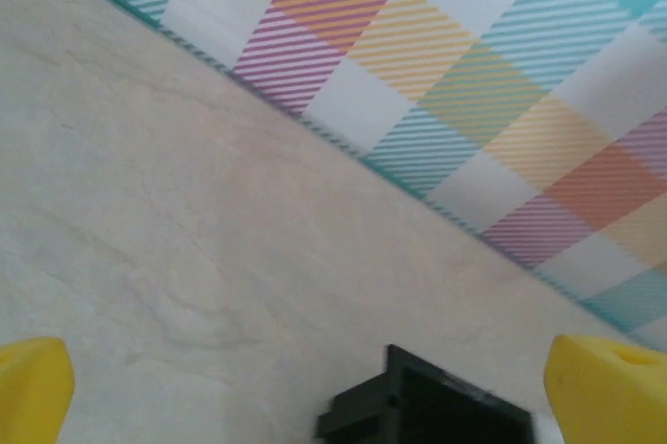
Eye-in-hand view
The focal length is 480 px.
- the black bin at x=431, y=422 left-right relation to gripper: Right.
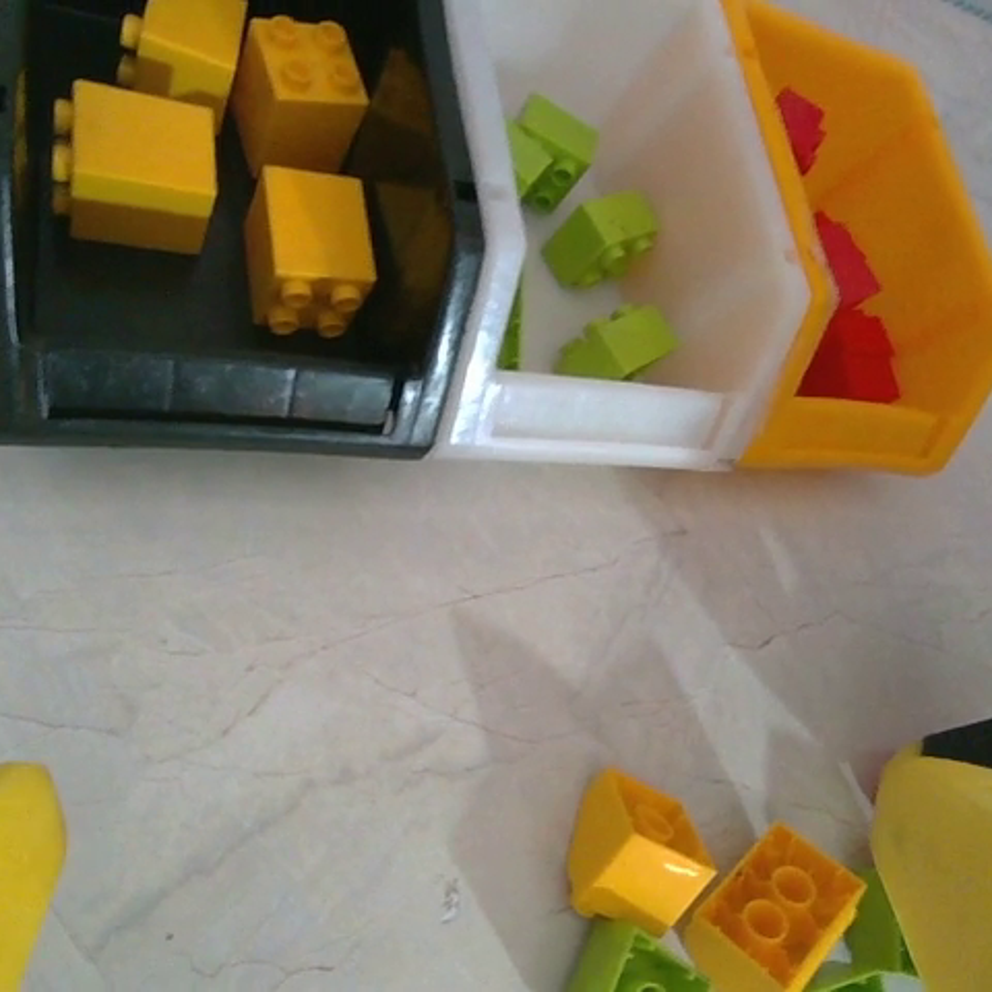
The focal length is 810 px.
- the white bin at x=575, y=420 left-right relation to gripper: Right.
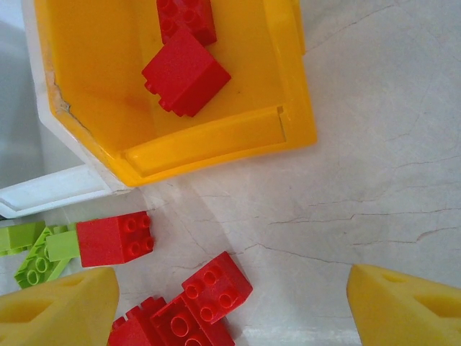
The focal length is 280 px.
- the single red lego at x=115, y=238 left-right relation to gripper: Left.
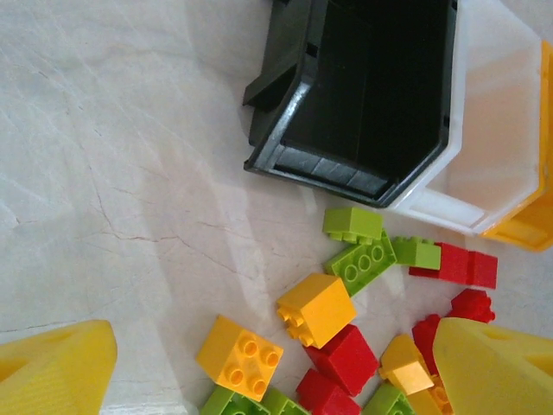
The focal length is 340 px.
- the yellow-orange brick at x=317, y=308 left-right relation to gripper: Right.
